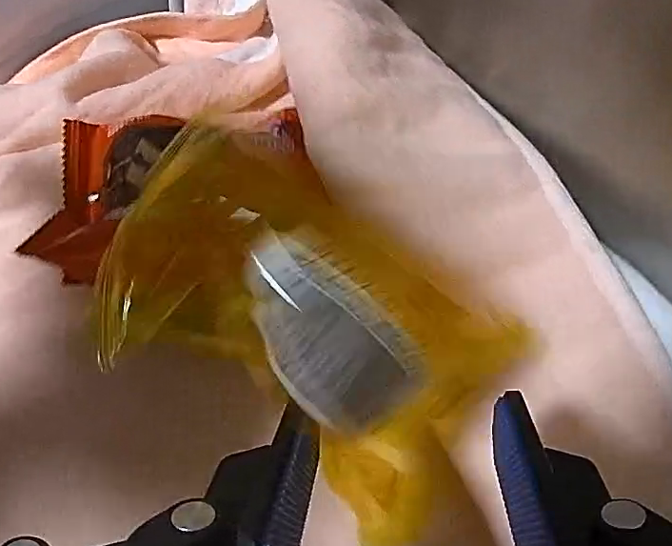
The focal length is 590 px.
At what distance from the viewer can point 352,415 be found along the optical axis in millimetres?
109

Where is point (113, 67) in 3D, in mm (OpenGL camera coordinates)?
(-97, 86, -227)

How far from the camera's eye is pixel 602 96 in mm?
149

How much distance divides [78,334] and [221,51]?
5.38 inches

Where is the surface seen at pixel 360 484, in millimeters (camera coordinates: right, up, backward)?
(6, -57, -151)

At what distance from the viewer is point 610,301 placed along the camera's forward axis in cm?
15.4

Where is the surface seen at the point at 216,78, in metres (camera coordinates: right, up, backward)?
(-0.051, 0.081, -0.233)

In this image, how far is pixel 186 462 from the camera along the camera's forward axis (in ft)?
0.55

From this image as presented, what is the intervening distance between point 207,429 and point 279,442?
0.276 feet

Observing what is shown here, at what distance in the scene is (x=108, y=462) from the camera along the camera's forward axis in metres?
0.17

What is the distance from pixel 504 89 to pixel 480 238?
6.2 cm

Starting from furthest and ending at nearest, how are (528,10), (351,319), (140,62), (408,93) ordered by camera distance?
(140,62), (408,93), (528,10), (351,319)

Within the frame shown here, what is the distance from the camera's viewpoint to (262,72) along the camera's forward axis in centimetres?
23.7

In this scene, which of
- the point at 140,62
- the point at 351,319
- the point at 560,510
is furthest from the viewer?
the point at 140,62

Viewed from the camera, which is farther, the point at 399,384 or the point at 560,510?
the point at 399,384

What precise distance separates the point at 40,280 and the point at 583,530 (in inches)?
8.22

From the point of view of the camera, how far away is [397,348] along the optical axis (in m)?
0.11

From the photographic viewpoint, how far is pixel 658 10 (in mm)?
115

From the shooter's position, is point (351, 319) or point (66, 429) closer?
point (351, 319)

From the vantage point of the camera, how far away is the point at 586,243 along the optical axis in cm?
16.2

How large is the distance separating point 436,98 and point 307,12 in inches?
2.18

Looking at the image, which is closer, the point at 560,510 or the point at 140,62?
the point at 560,510
